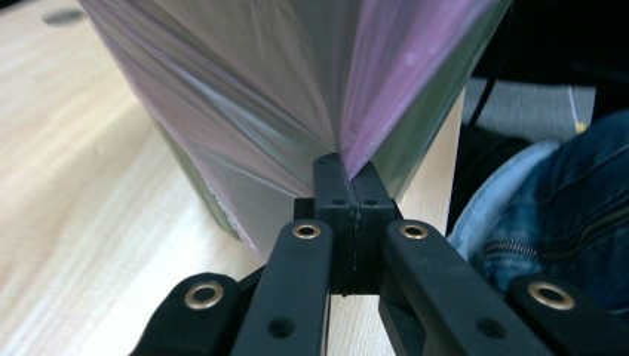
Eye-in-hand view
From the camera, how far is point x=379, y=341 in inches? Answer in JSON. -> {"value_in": 6.9}
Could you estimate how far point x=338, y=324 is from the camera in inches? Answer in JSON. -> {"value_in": 7.1}
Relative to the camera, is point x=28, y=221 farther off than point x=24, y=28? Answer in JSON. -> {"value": false}
